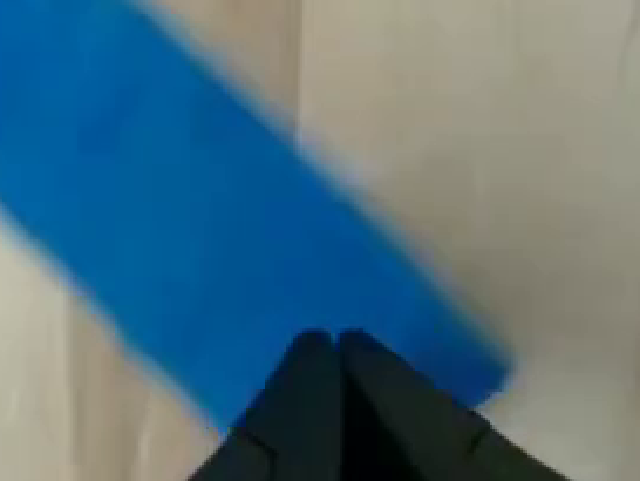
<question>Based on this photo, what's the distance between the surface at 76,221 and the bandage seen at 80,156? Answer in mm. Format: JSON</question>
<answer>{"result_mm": 13}</answer>
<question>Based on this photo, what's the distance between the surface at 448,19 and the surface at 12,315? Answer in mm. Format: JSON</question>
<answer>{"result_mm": 99}</answer>
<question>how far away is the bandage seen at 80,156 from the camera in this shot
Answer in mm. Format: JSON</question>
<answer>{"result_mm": 135}</answer>
